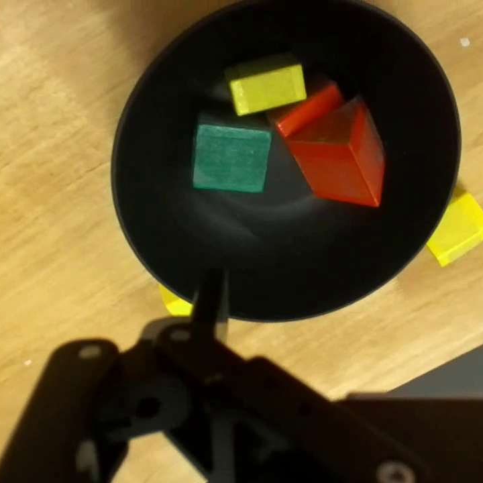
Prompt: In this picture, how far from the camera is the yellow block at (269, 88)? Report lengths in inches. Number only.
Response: 10

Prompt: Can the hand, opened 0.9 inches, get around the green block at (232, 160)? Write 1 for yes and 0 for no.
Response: 0

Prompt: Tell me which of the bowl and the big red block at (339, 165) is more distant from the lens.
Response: bowl

